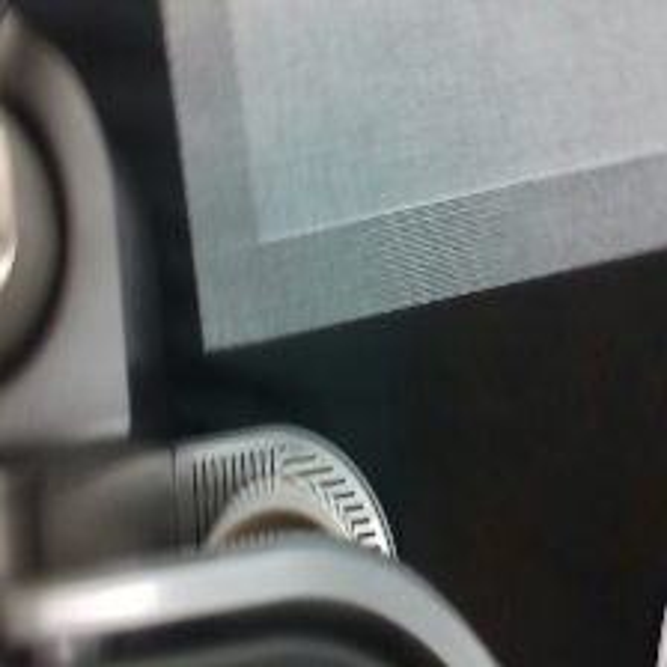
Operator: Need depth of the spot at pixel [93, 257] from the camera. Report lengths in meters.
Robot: Its depth is about 0.319 m.
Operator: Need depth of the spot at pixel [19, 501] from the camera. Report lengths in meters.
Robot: Its depth is about 0.192 m.
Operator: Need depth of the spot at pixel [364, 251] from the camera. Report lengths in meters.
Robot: Its depth is about 0.466 m.
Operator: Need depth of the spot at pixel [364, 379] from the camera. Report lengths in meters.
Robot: Its depth is about 0.461 m.
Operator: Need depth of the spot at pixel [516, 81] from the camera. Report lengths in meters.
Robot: Its depth is about 0.480 m.
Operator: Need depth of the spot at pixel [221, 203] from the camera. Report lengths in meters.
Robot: Its depth is about 0.459 m.
